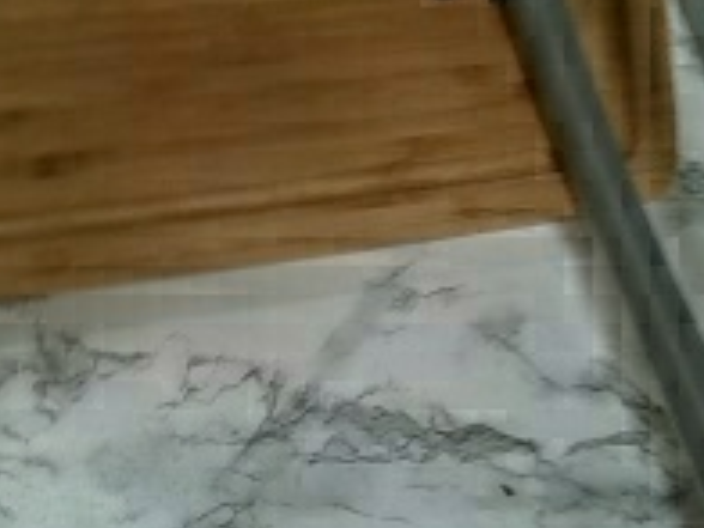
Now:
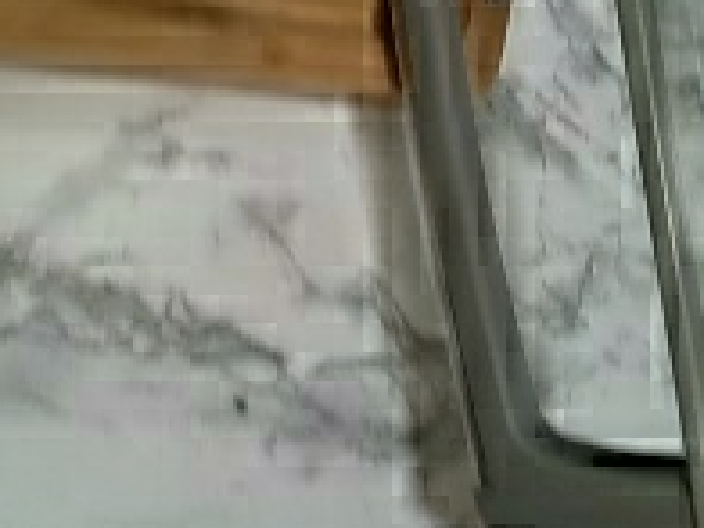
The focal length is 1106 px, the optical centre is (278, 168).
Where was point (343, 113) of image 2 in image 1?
[545, 235]
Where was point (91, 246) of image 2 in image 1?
[363, 381]
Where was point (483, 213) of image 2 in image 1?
[673, 301]
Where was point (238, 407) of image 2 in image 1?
[507, 492]
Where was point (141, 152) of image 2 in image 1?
[387, 303]
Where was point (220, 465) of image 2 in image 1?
out of view
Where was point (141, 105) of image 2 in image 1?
[380, 267]
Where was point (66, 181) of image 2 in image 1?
[335, 338]
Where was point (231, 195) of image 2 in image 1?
[465, 321]
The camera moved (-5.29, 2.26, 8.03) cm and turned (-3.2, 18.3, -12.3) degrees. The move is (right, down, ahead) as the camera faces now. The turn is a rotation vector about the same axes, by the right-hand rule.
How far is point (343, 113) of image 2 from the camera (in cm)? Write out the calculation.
In image 1: (545, 235)
Lens distortion: small
Corrected for the turn = (545, 235) rotated by (3.2, -18.3, 12.3) degrees = (176, 189)
Disparity in x = 176 - 343 = -167 px
Pixels from centre = 176 - 278 = -102 px
Depth = (focal length * move right - pixels from centre * move ahead) / disparity = (1106 * (-5.29) - (-102) * 8.03) / (-167) = (-5850.74 - (-819.06)) / (-167) = -5031.68 / (-167) = 30.1 cm
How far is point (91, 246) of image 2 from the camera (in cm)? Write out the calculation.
In image 1: (363, 381)
Lens distortion: small
Corrected for the turn = (363, 381) rotated by (3.2, -18.3, 12.3) degrees = (-35, 298)
Disparity in x = -35 - 91 = -126 px
Pixels from centre = -35 - 278 = -313 px
Depth = (focal length * move right - pixels from centre * move ahead) / disparity = (1106 * (-5.29) - (-313) * 8.03) / (-126) = (-5850.74 - (-2513.39)) / (-126) = -3337.35 / (-126) = 26.5 cm
